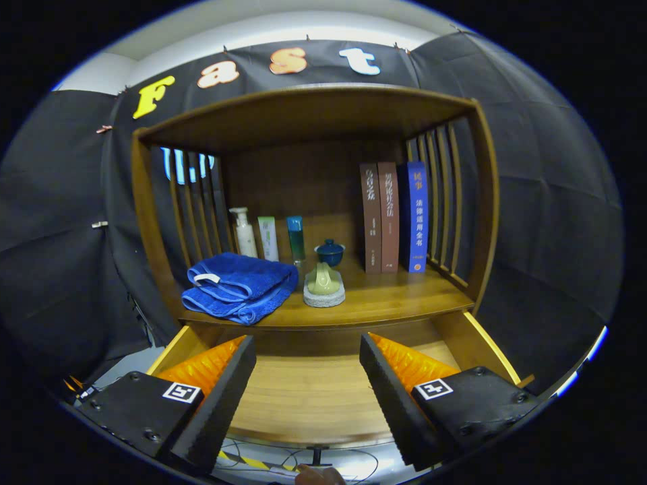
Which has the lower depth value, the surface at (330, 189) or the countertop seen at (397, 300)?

the countertop seen at (397, 300)

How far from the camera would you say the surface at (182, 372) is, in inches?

2.9 in

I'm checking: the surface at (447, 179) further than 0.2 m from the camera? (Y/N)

Y

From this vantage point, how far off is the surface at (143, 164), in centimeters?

24.9 cm

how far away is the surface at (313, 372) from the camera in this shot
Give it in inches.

12.6 in

